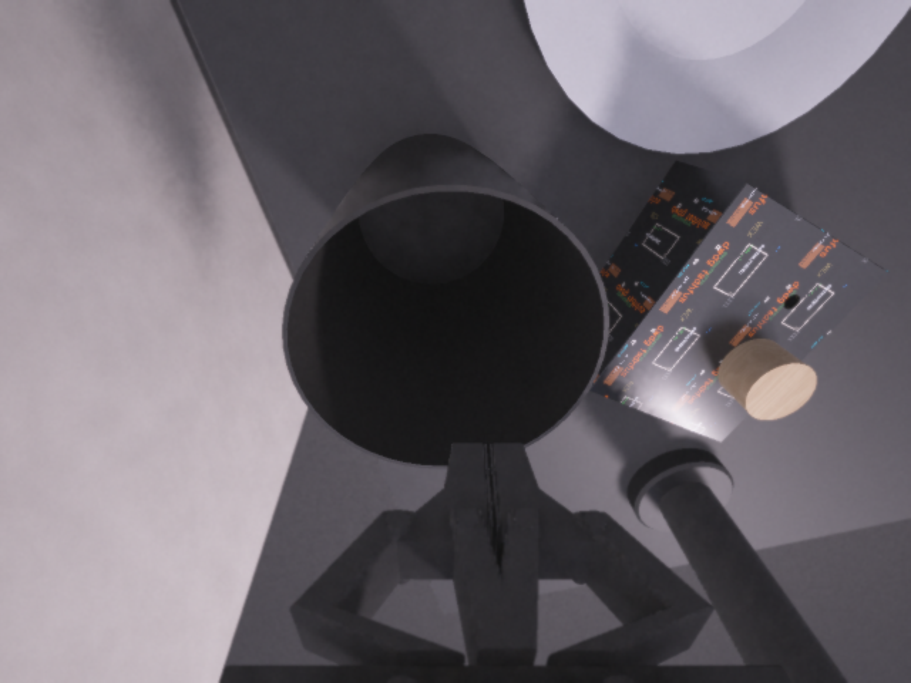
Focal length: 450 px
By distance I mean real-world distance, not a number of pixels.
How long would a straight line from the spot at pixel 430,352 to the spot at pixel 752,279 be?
6.9 inches
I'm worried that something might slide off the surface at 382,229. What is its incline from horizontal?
0 degrees
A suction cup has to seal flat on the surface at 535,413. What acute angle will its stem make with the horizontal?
0 degrees
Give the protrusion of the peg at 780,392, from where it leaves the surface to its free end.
1.1 inches
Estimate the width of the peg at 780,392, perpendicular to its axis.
1.5 inches
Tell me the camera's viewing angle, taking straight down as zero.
31 degrees
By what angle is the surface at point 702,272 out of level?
0 degrees
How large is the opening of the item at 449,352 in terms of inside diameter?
3.7 inches
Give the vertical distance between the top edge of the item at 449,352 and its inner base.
6.1 inches
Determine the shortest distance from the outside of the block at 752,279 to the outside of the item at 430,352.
2.9 inches
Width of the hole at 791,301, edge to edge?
0.4 inches
